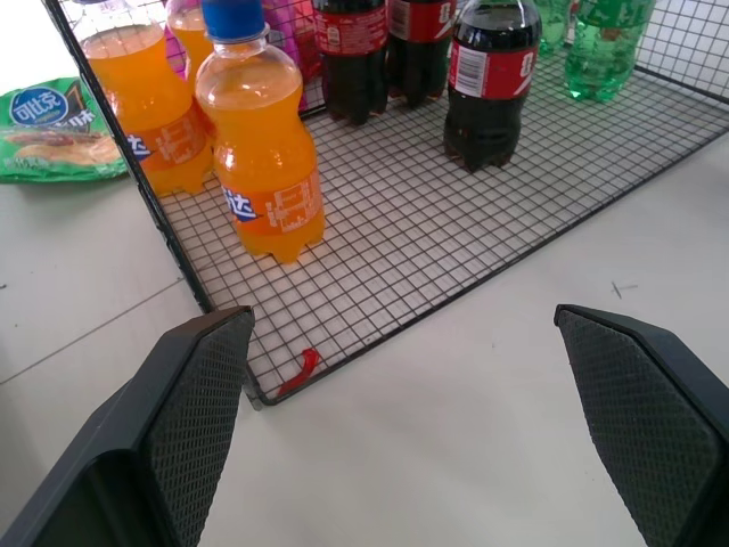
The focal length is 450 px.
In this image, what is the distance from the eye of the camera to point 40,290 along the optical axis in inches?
12.34

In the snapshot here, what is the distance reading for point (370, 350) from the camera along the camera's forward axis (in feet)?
0.846

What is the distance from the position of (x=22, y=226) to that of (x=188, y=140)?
0.157m

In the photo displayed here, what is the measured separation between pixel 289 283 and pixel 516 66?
210 mm

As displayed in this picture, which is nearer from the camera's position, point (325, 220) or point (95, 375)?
point (95, 375)

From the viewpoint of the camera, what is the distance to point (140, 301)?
299 millimetres

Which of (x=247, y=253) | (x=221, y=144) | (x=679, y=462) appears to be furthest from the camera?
(x=247, y=253)

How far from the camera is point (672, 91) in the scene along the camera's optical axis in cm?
42.7

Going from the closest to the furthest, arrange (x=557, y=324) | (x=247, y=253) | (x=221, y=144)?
(x=557, y=324), (x=221, y=144), (x=247, y=253)

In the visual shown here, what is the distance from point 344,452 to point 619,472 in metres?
0.158

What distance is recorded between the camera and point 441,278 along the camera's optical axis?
0.959 ft

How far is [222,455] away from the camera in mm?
84

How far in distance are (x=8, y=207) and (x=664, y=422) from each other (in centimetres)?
47.3

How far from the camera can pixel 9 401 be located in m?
0.256

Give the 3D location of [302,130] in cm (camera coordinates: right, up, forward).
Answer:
(-3.6, 8.5, 26.1)

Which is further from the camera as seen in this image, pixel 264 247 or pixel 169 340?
pixel 264 247

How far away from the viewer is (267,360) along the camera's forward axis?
0.260 metres

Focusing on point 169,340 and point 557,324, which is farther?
point 557,324

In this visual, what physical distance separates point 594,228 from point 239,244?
0.829 feet

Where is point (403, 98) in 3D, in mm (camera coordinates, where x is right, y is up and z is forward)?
(39, 175, 441)

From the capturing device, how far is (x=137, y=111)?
1.021ft

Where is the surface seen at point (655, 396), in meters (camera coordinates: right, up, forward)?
(0.045, -0.019, 0.069)

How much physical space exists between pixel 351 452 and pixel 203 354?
0.525ft
